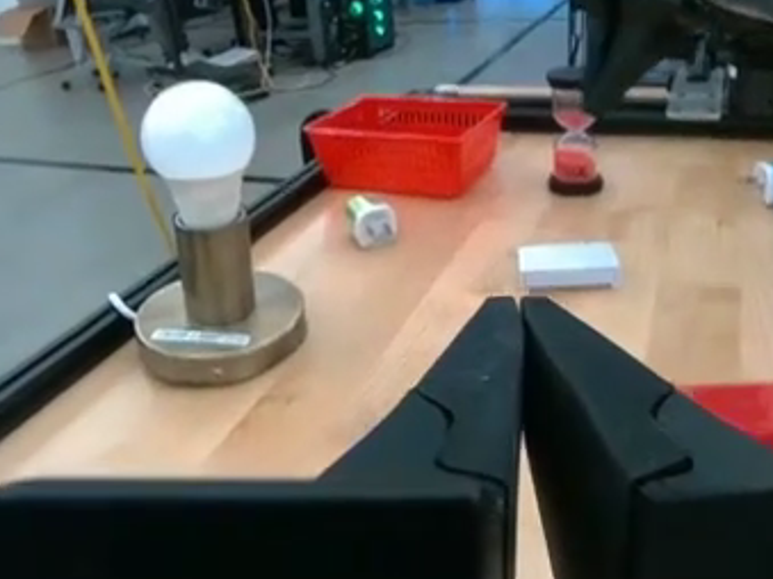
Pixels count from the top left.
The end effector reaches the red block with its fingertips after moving 5 in to the right, 6 in down and 7 in forward.
